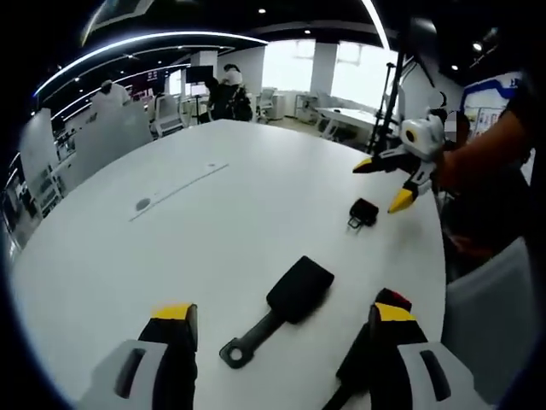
Operator: Next, the distance between point <310, 105> and point <133, 205>. Give it in m.
Robot: Around 4.31 m.
Operator: Next, the distance between point <405, 135> and point <342, 83>. Give it in m.
Robot: Around 4.26 m.
Operator: Next, the distance between point <263, 117> and point <270, 69>. Give it in m.
Robot: Around 1.90 m.
Operator: How far into the scene is point <270, 69>, counting from the camera? Give it in m.
Robot: Around 3.78 m.
Operator: Estimate the distance from the camera to point <405, 135>. Give it in m.
Robot: Around 0.25 m.
Operator: Please report the distance between the lens and point <374, 189>. Give it in m.
Robot: Around 0.43 m.
Operator: depth from camera for point <310, 105>
Give it in m.
Robot: Around 3.60 m.
